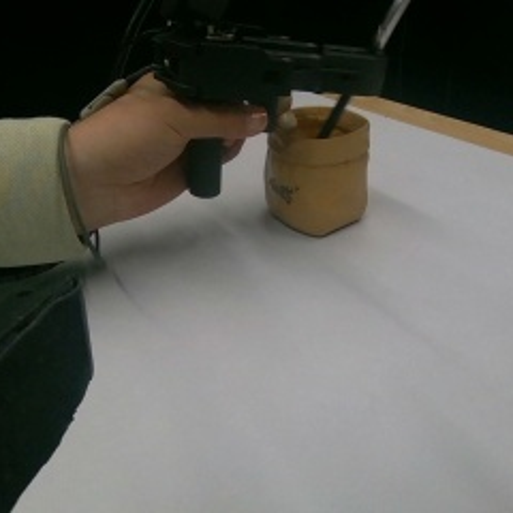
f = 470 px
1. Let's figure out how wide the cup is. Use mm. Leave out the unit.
74
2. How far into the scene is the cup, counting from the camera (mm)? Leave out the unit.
322
